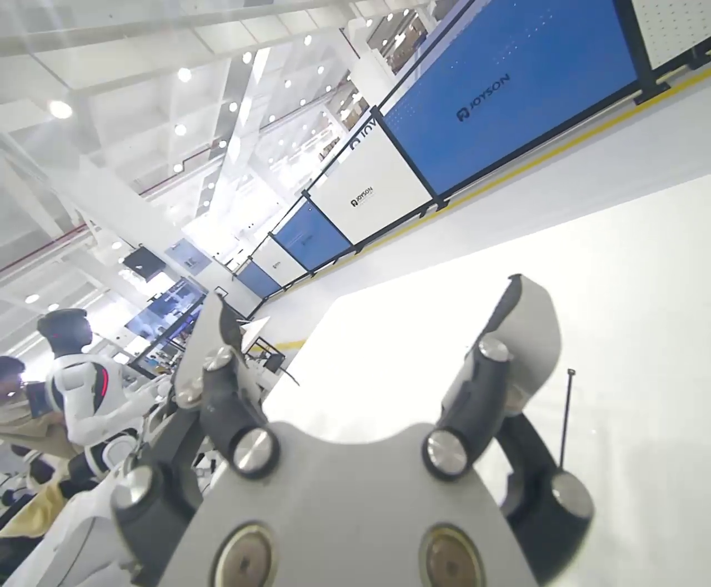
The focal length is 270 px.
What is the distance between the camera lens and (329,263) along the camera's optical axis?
384.4 cm

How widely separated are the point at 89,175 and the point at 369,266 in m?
3.991

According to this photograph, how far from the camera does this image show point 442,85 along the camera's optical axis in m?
1.877

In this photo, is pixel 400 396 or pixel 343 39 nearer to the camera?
pixel 400 396

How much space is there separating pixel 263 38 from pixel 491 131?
3.847 meters

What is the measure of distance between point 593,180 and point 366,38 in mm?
5075

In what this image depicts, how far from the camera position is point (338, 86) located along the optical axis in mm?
4914

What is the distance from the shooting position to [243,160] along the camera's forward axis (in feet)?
15.886

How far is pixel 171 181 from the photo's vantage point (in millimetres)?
4490

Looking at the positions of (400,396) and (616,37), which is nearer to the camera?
(400,396)

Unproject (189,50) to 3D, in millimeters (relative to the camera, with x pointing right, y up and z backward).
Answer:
(-2212, 2974, -3201)

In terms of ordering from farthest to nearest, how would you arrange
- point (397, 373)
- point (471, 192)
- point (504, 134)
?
point (471, 192) → point (504, 134) → point (397, 373)

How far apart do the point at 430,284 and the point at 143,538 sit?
20.50 inches

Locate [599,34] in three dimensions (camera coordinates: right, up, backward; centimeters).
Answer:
(137.5, 141.1, -142.8)

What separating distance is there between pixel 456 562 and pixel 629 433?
247 millimetres

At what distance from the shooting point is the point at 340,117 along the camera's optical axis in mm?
4940

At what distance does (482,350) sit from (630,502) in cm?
21.2

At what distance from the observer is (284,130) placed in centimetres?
488.0

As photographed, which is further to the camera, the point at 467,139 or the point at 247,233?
the point at 247,233

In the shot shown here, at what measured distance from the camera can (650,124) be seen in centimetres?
131.3

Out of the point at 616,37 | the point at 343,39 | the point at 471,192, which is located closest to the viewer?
the point at 616,37

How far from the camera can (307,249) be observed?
386.5 cm

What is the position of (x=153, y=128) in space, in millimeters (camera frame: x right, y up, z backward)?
(-3079, 2267, -3688)
